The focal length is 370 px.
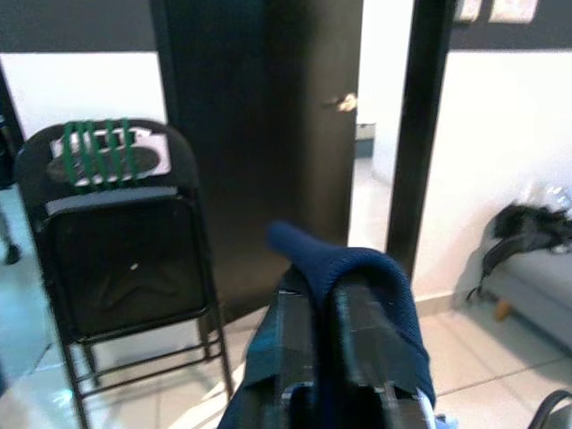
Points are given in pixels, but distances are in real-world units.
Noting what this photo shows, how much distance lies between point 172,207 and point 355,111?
0.77 meters

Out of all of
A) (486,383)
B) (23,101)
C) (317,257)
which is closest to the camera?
(317,257)

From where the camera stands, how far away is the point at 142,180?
93.3 centimetres

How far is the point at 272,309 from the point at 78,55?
3.147ft

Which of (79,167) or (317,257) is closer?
(317,257)

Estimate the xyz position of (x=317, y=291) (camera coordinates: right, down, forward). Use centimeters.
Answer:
(0.6, 1.6, 7.7)

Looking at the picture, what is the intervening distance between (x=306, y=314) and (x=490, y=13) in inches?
49.45

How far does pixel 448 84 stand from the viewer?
1089 millimetres

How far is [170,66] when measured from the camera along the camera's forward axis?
35.81 inches

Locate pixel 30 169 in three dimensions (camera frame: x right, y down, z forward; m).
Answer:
(-0.579, -0.101, 0.815)

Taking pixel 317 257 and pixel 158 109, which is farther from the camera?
pixel 158 109

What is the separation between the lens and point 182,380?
1.10m

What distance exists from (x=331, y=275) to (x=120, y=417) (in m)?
1.16

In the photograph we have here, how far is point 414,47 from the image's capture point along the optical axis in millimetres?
1112

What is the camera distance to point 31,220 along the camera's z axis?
846mm

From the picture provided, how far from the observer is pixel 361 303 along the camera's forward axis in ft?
0.23

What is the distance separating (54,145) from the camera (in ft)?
2.68

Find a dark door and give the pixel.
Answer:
[258,133]
